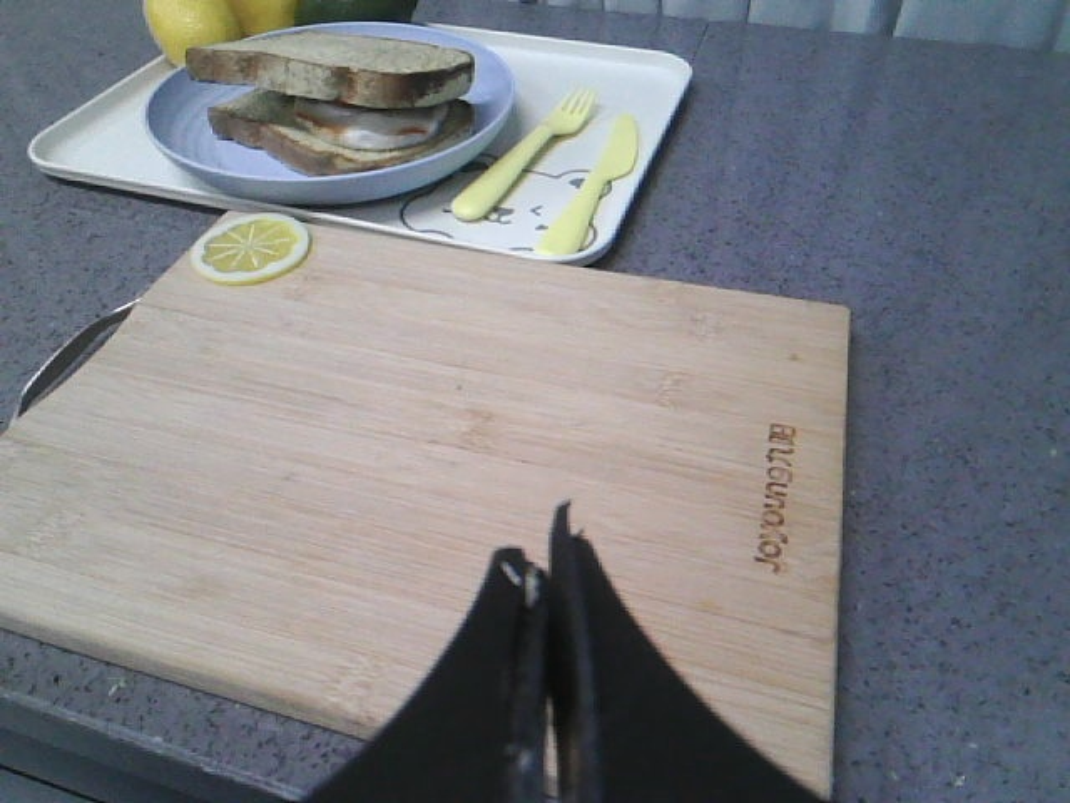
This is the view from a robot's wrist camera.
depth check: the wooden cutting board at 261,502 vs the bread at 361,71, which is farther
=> bread
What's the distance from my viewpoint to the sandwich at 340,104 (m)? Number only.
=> 0.483
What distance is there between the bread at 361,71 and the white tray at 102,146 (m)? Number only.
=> 0.213
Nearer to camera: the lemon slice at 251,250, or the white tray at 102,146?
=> lemon slice
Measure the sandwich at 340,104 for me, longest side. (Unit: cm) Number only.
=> 15.2
